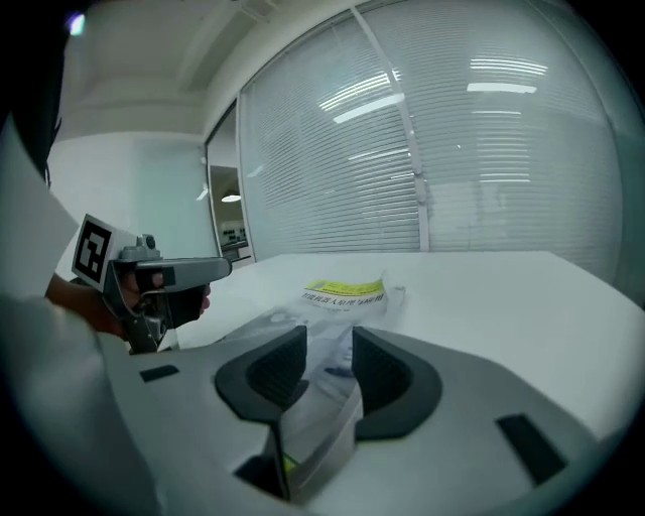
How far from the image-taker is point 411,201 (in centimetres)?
47.7

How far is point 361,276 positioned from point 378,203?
327 millimetres

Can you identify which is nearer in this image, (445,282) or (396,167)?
(445,282)

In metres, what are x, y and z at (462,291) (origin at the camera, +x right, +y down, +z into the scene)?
(0.245, 0.066, 0.214)

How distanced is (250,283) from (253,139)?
3.342ft

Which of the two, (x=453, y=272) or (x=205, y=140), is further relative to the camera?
(x=205, y=140)

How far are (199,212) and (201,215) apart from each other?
4.2 centimetres

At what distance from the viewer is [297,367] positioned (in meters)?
0.095

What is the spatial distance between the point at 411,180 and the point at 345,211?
11.23 inches

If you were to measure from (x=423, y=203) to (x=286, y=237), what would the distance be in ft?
2.275

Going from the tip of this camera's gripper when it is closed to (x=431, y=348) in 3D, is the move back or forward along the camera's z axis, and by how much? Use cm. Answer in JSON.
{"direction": "back", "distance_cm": 4.3}

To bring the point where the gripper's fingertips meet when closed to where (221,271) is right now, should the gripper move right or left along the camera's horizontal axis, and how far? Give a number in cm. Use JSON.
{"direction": "left", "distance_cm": 11.0}

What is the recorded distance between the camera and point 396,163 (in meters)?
0.470

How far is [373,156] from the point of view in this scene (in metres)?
0.508

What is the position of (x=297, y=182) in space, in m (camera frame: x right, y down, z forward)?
(-0.142, -0.369, 0.733)

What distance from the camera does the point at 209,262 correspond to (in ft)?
0.455

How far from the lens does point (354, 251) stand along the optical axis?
64.9cm

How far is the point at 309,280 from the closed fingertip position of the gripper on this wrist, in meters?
0.292

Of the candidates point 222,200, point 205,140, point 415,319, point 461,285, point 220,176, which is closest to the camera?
point 415,319

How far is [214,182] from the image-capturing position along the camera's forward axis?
181.8 cm

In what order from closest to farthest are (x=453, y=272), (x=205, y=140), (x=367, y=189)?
(x=453, y=272) → (x=367, y=189) → (x=205, y=140)

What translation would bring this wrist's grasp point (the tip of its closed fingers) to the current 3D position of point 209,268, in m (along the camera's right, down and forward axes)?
(-0.117, -0.038, 0.033)

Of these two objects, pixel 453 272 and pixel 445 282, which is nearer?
pixel 445 282

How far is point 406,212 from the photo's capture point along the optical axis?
1.629 feet

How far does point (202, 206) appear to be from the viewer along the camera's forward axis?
1.438m

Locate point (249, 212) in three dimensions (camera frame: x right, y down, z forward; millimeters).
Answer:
(-547, -307, 1009)

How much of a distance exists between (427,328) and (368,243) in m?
0.470
